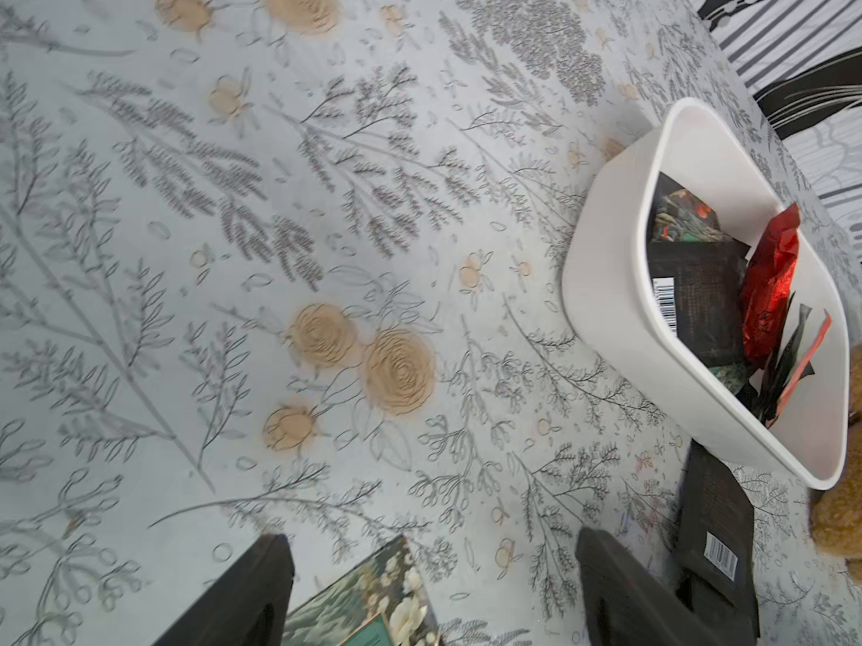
Question: A puck slides from the red tea bag at (766, 286) horizontally toward the left border of the image. Will it go over the image's central vertical line?
Answer: yes

Question: Which image half, left or right, should the arm drop a lid in so it is on the other side from the red tea bag at (766, 286)?
Answer: left

Question: Where, right or left, would the white box at (693, 148) be in a left-right mirrored copy of the picture?
Answer: left

